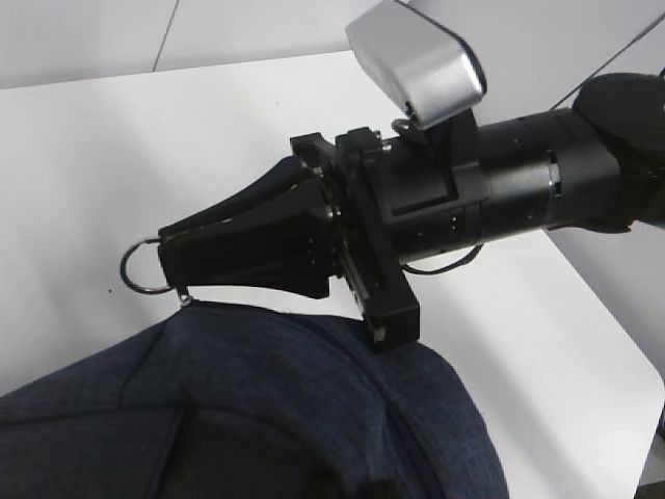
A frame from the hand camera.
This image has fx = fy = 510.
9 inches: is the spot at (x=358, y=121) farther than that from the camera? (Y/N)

Y

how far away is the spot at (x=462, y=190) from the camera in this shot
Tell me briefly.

7.5 inches.

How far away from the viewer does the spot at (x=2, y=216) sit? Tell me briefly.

Looks like 12.6 inches.

